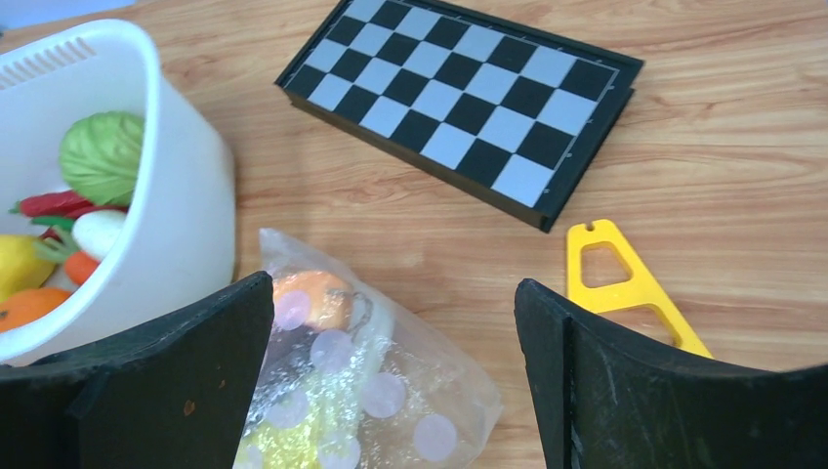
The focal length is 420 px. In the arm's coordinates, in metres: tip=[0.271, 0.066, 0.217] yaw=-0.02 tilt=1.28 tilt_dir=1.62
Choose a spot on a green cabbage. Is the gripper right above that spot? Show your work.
Green cabbage: pixel (99, 158)
Spot straight below the gripper: (467, 351)
Error right in the picture ≈ -0.327 m
Error up in the picture ≈ 0.175 m
Picture right, in the arm's axes = (cos(yaw), sin(yaw)) = (cos(-0.02), sin(-0.02)) = (1.000, -0.020)
Picture up, in the arm's axes = (-sin(yaw), cos(yaw)) = (0.020, 1.000)
Move = error right * picture right + error up * picture up = -0.327 * (1.000, -0.020) + 0.175 * (0.020, 1.000) = (-0.324, 0.182) m
New position = tip + move = (0.271, 0.066) + (-0.324, 0.182) = (-0.053, 0.248) m
Length of the move = sqrt((-0.324)^2 + 0.182^2) = 0.372 m
Lined up (within 0.02 m)? 0.372 >= 0.02, so no
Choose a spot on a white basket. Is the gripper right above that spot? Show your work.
White basket: pixel (84, 72)
Spot straight below the gripper: (467, 351)
Error right in the picture ≈ -0.332 m
Error up in the picture ≈ 0.249 m
Picture right, in the arm's axes = (cos(yaw), sin(yaw)) = (cos(-0.02), sin(-0.02)) = (1.000, -0.020)
Picture up, in the arm's axes = (-sin(yaw), cos(yaw)) = (0.020, 1.000)
Move = error right * picture right + error up * picture up = -0.332 * (1.000, -0.020) + 0.249 * (0.020, 1.000) = (-0.327, 0.256) m
New position = tip + move = (0.271, 0.066) + (-0.327, 0.256) = (-0.056, 0.322) m
Length of the move = sqrt((-0.327)^2 + 0.256^2) = 0.415 m
Lined up (within 0.02 m)? 0.415 >= 0.02, so no
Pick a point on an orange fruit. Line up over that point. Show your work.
Orange fruit: pixel (32, 302)
Spot straight below the gripper: (467, 351)
Error right in the picture ≈ -0.390 m
Error up in the picture ≈ 0.047 m
Picture right, in the arm's axes = (cos(yaw), sin(yaw)) = (cos(-0.02), sin(-0.02)) = (1.000, -0.020)
Picture up, in the arm's axes = (-sin(yaw), cos(yaw)) = (0.020, 1.000)
Move = error right * picture right + error up * picture up = -0.390 * (1.000, -0.020) + 0.047 * (0.020, 1.000) = (-0.389, 0.055) m
New position = tip + move = (0.271, 0.066) + (-0.389, 0.055) = (-0.118, 0.121) m
Length of the move = sqrt((-0.389)^2 + 0.055^2) = 0.393 m
Lined up to begin with (within 0.02 m)? 0.393 >= 0.02, so no
